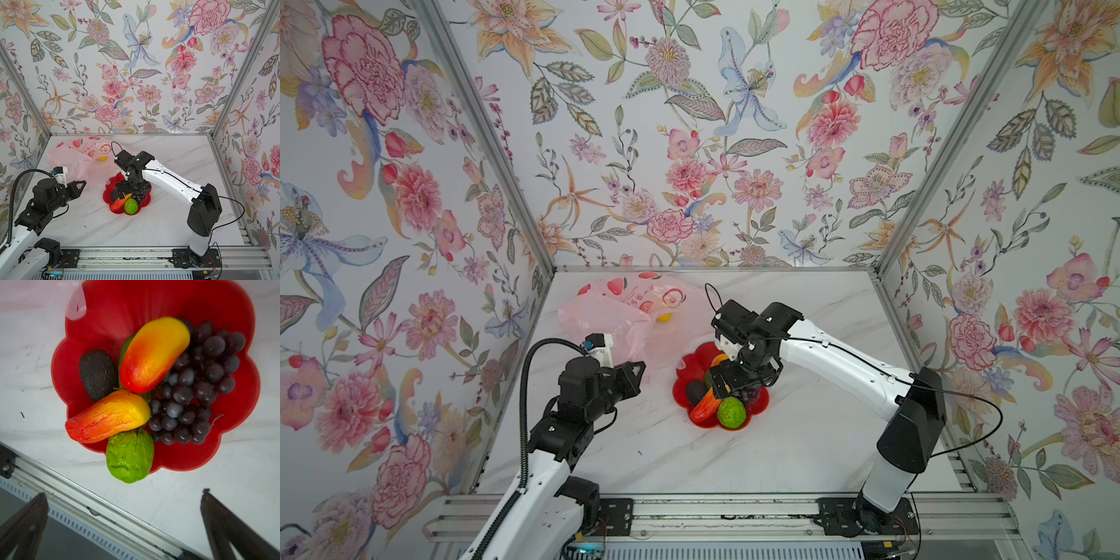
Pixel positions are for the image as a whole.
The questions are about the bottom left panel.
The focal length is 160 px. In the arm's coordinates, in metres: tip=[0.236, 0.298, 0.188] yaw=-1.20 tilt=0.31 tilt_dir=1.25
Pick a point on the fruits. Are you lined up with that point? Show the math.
Fruits: at (195, 389)
Where the gripper would land: (140, 434)
Gap right in the picture ~ 0.053 m
Gap up in the picture ~ 0.054 m
Picture right, in the arm's axes = (cos(yaw), sin(yaw)) = (cos(-1.20), sin(-1.20)) = (0.362, -0.932)
Picture up, in the arm's axes = (-sin(yaw), cos(yaw)) = (0.932, 0.362)
Move = gap right * picture right + gap up * picture up = 0.053 * (0.362, -0.932) + 0.054 * (0.932, 0.362) = (0.070, -0.030) m
New position = tip + move = (0.236, 0.298) + (0.070, -0.030) = (0.306, 0.268) m
Distance to move = sqrt(0.070**2 + (-0.030)**2) = 0.076 m
Lined up (within 0.02 m)? 0.076 >= 0.02, so no
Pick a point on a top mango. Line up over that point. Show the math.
Top mango: at (154, 352)
Where the gripper would land: (140, 434)
Gap right in the picture ~ 0.013 m
Gap up in the picture ~ 0.085 m
Picture right, in the arm's axes = (cos(yaw), sin(yaw)) = (cos(-1.20), sin(-1.20)) = (0.362, -0.932)
Picture up, in the arm's axes = (-sin(yaw), cos(yaw)) = (0.932, 0.362)
Move = gap right * picture right + gap up * picture up = 0.013 * (0.362, -0.932) + 0.085 * (0.932, 0.362) = (0.084, 0.019) m
New position = tip + move = (0.236, 0.298) + (0.084, 0.019) = (0.320, 0.317) m
Distance to move = sqrt(0.084**2 + 0.019**2) = 0.086 m
Lined up before moving (within 0.02 m)? 0.086 >= 0.02, so no
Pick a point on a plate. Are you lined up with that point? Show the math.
Plate: at (231, 309)
Where the gripper would land: (140, 434)
Gap right in the picture ~ 0.088 m
Gap up in the picture ~ 0.128 m
Picture right, in the arm's axes = (cos(yaw), sin(yaw)) = (cos(-1.20), sin(-1.20)) = (0.362, -0.932)
Picture up, in the arm's axes = (-sin(yaw), cos(yaw)) = (0.932, 0.362)
Move = gap right * picture right + gap up * picture up = 0.088 * (0.362, -0.932) + 0.128 * (0.932, 0.362) = (0.151, -0.036) m
New position = tip + move = (0.236, 0.298) + (0.151, -0.036) = (0.387, 0.262) m
Distance to move = sqrt(0.151**2 + (-0.036)**2) = 0.155 m
Lined up (within 0.02 m)? 0.155 >= 0.02, so no
